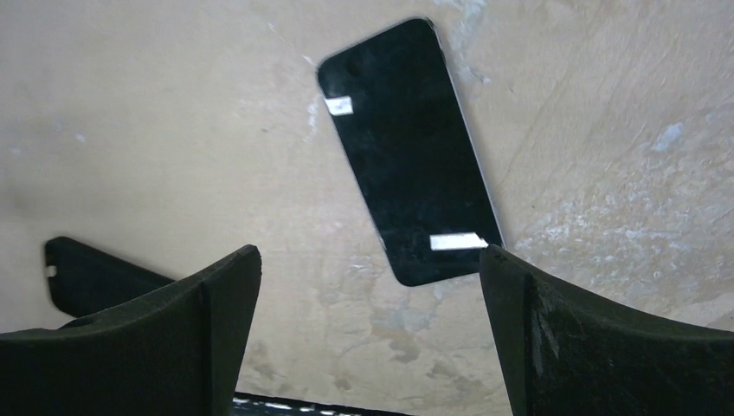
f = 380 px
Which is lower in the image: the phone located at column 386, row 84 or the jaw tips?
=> In the image, the jaw tips appear lower than the phone located at column 386, row 84.
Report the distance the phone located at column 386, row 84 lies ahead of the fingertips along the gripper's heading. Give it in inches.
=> 3.9 inches more.
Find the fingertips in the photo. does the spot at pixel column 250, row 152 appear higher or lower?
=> The spot at pixel column 250, row 152 is higher in the photo.
